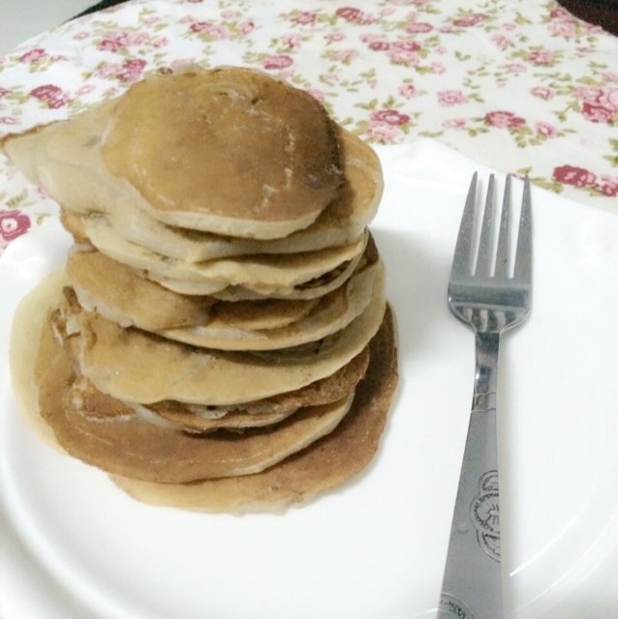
<question>Guess how far the fork tines is from the lens. Reply in plain English.</question>
<answer>About 13.9 inches from the camera.</answer>
<question>Guess how far the top pancake at 225,151 is from the lens. Reply in plain English.</question>
<answer>About 10.0 inches from the camera.</answer>
<question>Guess how far the surface at 139,478 is from the lens. Reply in plain English.</question>
<answer>About 11.1 inches from the camera.</answer>
<question>Guess how far the surface at 44,507 is from the lens. Reply in plain English.</question>
<answer>About 11.1 inches from the camera.</answer>
<question>Guess how far the bottom pancake at 243,486 is from the lens. Reply in plain English.</question>
<answer>About 11.3 inches from the camera.</answer>
<question>Guess how far the surface at 334,424 is from the lens. Reply in plain English.</question>
<answer>About 11.7 inches from the camera.</answer>
